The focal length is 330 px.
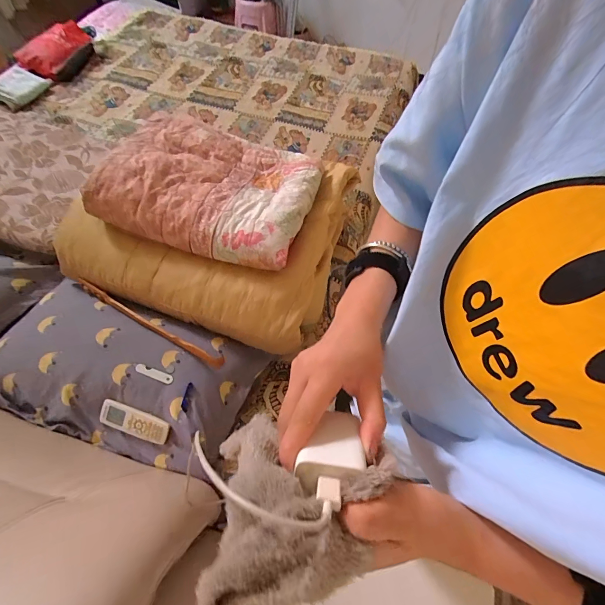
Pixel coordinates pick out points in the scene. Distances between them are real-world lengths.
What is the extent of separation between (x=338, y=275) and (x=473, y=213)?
0.832 m

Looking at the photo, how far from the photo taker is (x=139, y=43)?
1797mm

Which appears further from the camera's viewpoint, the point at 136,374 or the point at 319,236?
the point at 319,236

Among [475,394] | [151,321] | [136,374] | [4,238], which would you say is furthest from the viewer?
[4,238]

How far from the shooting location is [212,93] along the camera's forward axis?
5.267ft

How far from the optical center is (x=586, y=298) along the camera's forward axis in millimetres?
180

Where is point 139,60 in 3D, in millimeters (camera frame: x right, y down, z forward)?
(-846, -1255, 1703)

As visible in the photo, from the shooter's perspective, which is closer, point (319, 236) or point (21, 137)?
point (319, 236)

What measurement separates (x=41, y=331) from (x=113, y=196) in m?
0.369

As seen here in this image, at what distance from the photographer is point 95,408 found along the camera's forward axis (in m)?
0.727

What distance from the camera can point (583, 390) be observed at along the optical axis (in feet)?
0.627

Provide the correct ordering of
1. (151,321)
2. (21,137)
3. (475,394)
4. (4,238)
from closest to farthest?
(475,394), (151,321), (4,238), (21,137)

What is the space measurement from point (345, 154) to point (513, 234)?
4.237ft

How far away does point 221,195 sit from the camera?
81.3 cm

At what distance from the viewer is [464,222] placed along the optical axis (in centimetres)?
24.0

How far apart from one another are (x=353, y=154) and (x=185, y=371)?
1.087 metres

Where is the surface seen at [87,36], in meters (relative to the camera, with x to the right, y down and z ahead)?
(-1.115, -1.379, 1.694)

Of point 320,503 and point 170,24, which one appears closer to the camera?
point 320,503

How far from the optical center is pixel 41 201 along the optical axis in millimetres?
1002

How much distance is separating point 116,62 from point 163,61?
232mm

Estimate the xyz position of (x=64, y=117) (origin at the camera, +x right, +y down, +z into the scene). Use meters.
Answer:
(-1.022, -0.795, 1.405)

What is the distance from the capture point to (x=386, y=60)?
177.6 centimetres

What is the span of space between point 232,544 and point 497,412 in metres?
0.210
